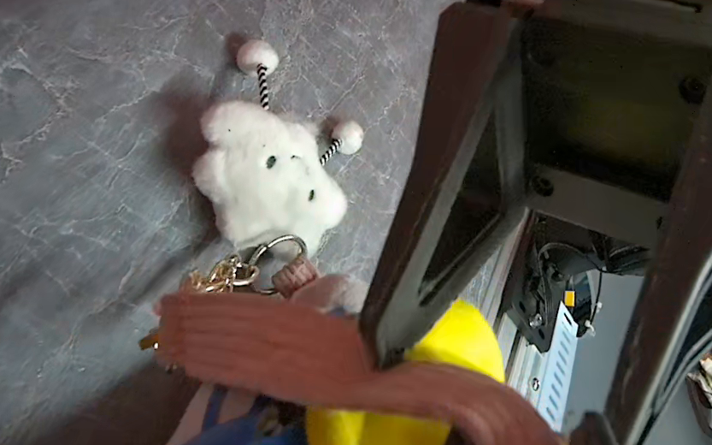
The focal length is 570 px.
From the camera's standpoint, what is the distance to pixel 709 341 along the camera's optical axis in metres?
0.124

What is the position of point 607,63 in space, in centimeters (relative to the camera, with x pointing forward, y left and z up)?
(12.8, -6.1, 3.6)

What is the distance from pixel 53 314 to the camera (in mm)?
294

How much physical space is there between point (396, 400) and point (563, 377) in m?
0.488

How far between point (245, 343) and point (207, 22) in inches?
10.90

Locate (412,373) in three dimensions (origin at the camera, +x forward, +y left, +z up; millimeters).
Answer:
(111, -11, -25)

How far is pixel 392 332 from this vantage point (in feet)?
0.391

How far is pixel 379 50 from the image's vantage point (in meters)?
0.468

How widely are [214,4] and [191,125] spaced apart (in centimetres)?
7.6

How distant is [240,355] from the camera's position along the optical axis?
0.134 meters

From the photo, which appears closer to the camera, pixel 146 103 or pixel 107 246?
pixel 107 246

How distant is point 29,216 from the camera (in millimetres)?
295

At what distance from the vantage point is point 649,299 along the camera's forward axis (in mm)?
98

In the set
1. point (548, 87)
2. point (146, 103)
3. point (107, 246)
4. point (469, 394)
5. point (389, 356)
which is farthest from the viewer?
point (146, 103)

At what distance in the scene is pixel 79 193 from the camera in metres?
0.308

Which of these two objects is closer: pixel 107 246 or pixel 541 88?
pixel 541 88

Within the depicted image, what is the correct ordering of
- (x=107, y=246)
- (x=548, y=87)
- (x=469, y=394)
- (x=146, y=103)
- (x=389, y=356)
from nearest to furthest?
(x=469, y=394) → (x=389, y=356) → (x=548, y=87) → (x=107, y=246) → (x=146, y=103)

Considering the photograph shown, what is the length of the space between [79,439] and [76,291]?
0.182ft

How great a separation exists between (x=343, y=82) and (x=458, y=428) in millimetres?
364

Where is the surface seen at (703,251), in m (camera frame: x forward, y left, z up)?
(0.096, -0.063, -0.006)

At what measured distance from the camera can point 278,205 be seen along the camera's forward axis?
13.67 inches

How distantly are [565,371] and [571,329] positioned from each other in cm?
4.2

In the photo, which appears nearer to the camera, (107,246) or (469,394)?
(469,394)
